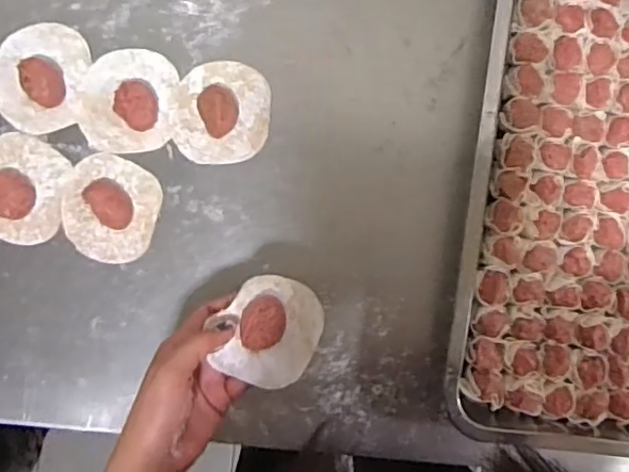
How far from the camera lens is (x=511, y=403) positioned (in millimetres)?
494

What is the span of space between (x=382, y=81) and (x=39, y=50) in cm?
28.0

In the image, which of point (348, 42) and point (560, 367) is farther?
point (348, 42)

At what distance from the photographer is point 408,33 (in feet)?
1.77

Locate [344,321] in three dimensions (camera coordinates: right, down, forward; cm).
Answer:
(2.8, 7.5, 53.4)

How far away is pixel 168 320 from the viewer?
54.3 cm

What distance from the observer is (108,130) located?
0.55m

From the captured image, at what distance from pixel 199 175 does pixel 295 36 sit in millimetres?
144

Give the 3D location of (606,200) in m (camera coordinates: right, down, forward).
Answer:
(0.249, -0.030, 0.498)

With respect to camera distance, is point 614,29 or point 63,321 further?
point 63,321

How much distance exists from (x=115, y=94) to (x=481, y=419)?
1.333 ft

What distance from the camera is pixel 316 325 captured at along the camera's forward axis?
1.538ft

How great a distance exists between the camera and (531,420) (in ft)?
1.63

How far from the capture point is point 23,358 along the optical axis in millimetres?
550

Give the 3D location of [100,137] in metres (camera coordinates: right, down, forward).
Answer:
(-0.174, -0.080, 0.549)

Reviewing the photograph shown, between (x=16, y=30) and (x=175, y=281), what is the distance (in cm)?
24.2

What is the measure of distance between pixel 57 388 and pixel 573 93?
50.2cm

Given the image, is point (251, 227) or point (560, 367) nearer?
point (560, 367)

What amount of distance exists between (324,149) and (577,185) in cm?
21.8

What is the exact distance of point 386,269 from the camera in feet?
1.74

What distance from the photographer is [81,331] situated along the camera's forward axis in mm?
547
